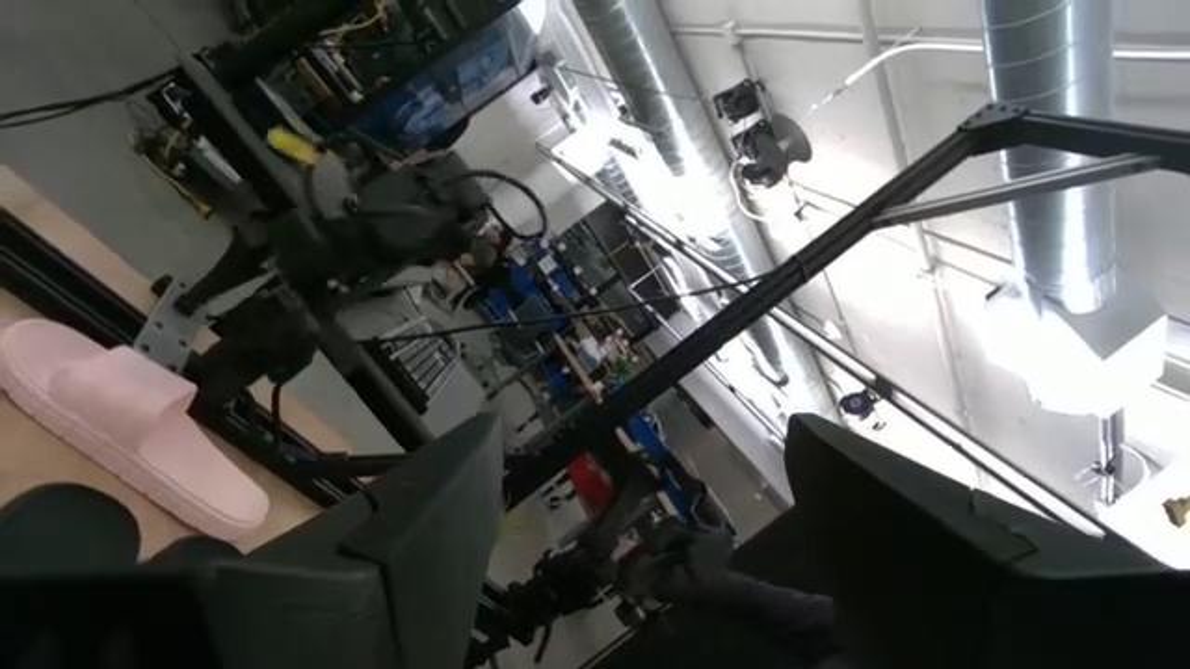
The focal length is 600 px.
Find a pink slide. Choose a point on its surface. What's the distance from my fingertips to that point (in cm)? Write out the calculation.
Where the fingertips would meet: pixel (655, 445), depth ≈ 11.0 cm
Pink slide: pixel (93, 391), depth ≈ 47.4 cm
Forward = object depth − fingertip depth = 47.4 − 11.0 = 36.4 cm
Right of the fingertips ≈ -41.3 cm
Down from the fingertips ≈ 2.2 cm
Distance = √(forward² + right² + down²) = √(36.4² + (-41.3)² + 2.2²) = 55.1 cm
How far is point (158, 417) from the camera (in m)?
0.50
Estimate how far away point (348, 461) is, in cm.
72.3
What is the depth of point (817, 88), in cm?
341.8
